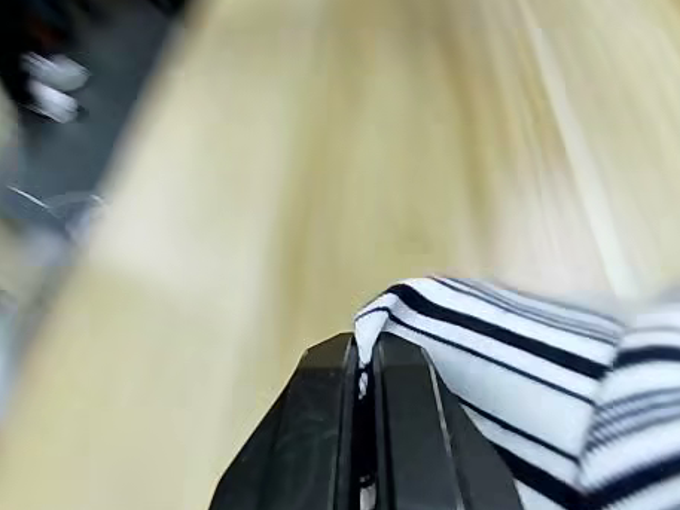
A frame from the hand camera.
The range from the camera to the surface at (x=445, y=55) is 29 cm.
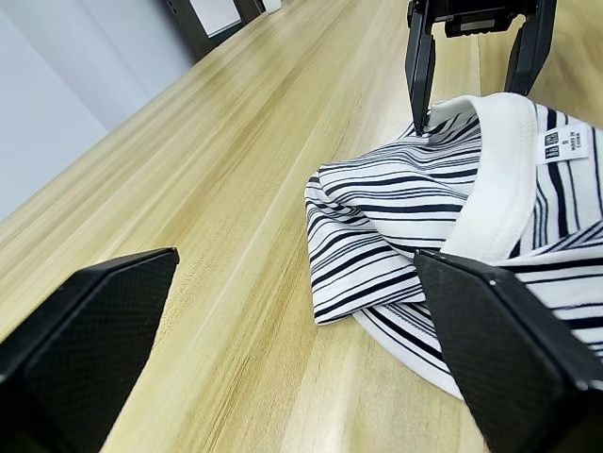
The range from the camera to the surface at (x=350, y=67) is 44 cm.
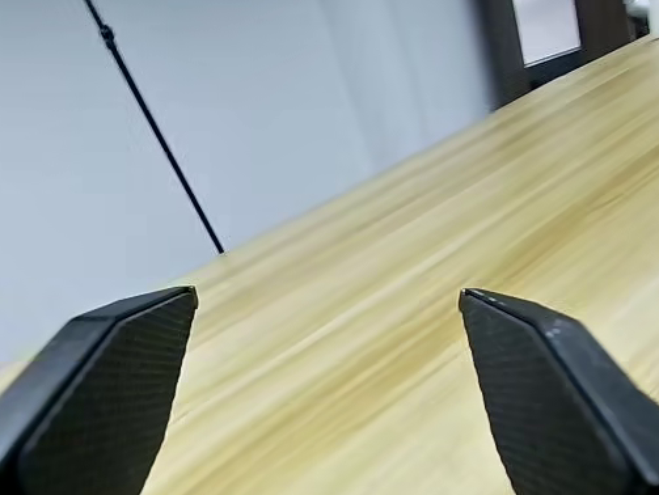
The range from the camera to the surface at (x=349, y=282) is 47 cm.
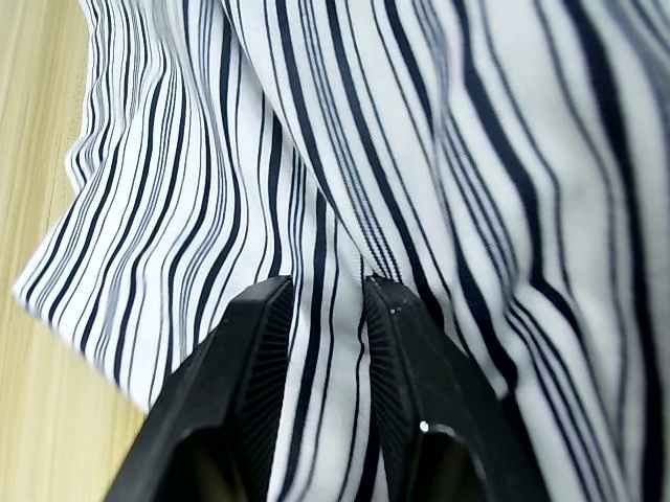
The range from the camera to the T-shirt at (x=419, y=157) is 9 cm.
